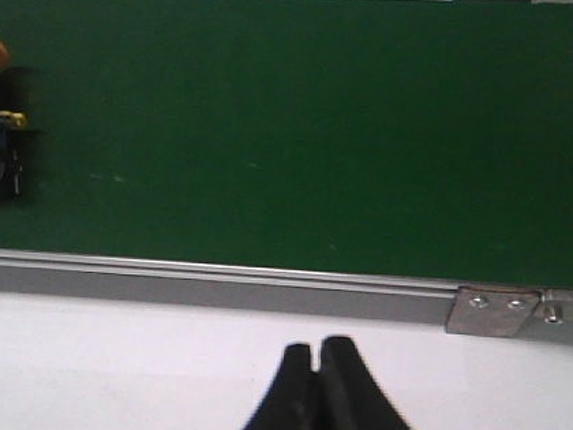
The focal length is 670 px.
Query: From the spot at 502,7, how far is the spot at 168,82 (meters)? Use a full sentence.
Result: A straight line from the spot at 502,7 to the spot at 168,82 would be 0.170 meters long.
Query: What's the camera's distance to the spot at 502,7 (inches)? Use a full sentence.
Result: The spot at 502,7 lies at roughly 13.1 inches from the camera.
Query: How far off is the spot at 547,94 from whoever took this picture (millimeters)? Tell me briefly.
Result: The depth of the spot at 547,94 is 311 millimeters.
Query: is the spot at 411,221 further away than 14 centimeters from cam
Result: Yes
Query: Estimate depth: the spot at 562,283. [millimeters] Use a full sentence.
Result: Looking through the camera, the spot at 562,283 is about 274 millimeters away.
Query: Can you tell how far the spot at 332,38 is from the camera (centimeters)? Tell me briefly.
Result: The spot at 332,38 sits 33.4 centimeters from the camera.
